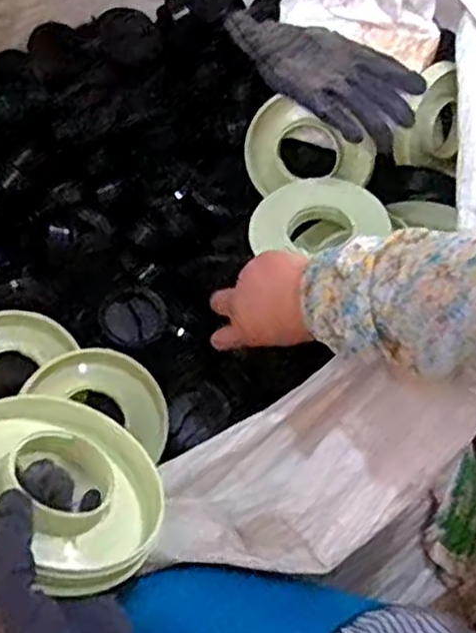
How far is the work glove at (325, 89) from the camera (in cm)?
74.9
